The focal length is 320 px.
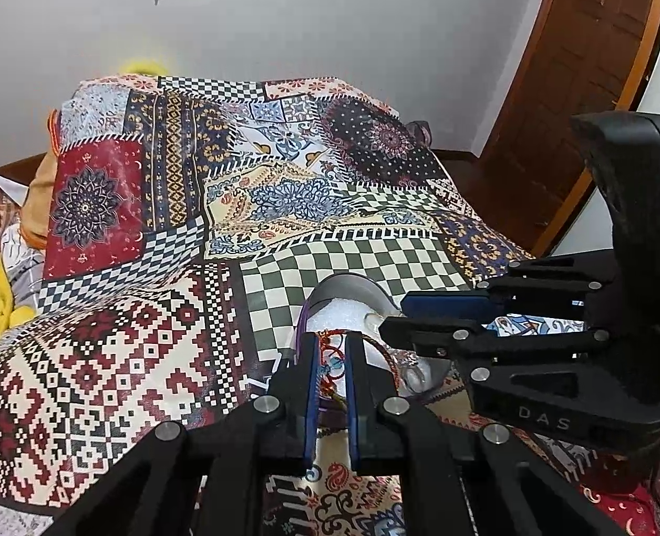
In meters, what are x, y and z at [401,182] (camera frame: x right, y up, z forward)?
(0.136, 0.164, 0.593)

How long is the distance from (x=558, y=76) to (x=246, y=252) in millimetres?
1982

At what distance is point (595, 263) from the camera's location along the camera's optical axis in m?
0.132

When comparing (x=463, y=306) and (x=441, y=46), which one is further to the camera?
(x=441, y=46)

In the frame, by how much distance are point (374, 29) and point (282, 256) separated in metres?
1.419

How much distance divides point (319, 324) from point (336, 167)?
405mm

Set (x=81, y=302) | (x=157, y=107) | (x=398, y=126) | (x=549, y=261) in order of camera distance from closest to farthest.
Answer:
1. (x=549, y=261)
2. (x=81, y=302)
3. (x=157, y=107)
4. (x=398, y=126)

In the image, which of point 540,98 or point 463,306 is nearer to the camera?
point 463,306

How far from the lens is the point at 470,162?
201.7 cm

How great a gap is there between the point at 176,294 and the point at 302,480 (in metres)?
0.144

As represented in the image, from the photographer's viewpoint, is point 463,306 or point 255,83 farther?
point 255,83

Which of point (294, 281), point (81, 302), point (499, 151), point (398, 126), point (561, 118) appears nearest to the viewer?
point (294, 281)

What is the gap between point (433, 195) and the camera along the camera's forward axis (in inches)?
23.38

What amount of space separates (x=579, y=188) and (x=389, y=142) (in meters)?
0.854

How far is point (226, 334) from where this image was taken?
200 millimetres

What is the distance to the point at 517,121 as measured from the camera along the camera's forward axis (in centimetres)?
160.0

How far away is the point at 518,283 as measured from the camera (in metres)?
0.146

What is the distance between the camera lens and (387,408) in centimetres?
7.7

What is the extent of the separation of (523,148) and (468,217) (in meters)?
1.685

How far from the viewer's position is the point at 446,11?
3.806ft

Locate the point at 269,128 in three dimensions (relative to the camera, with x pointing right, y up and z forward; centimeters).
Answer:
(-10.9, 24.8, 52.9)

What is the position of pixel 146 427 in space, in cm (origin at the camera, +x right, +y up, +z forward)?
(-10.5, -9.1, 14.6)

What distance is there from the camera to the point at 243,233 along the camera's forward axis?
302 millimetres
